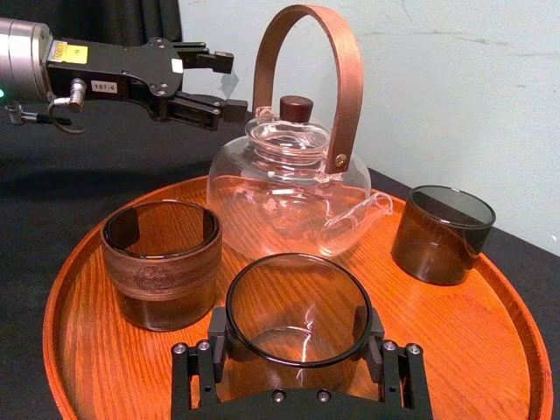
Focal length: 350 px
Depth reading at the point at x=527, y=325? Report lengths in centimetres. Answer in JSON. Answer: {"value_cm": 23.3}
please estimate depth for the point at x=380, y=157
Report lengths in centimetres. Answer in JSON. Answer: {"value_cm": 50.5}
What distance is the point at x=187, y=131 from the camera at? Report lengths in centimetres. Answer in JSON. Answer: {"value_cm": 57.8}
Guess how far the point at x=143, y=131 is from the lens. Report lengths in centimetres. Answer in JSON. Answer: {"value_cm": 56.3}
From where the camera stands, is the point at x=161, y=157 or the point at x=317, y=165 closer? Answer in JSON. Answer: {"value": "point at x=317, y=165"}
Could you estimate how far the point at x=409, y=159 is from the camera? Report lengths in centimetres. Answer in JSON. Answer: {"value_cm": 46.8}
